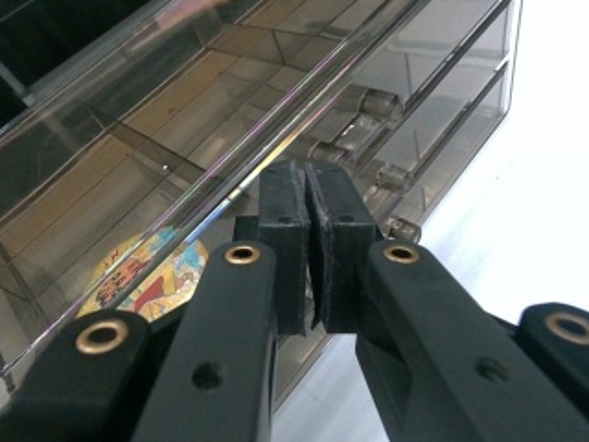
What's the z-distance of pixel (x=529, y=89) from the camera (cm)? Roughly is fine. The camera is 23 cm from pixel (x=529, y=89).
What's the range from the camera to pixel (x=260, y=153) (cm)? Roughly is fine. About 10 cm from the camera.
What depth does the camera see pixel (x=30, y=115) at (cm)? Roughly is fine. 17 cm or so.
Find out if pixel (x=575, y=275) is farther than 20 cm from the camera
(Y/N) N.
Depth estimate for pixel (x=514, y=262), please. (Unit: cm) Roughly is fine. It's about 17 cm away.
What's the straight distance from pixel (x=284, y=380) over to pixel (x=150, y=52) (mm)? About 171 mm, straight-line.
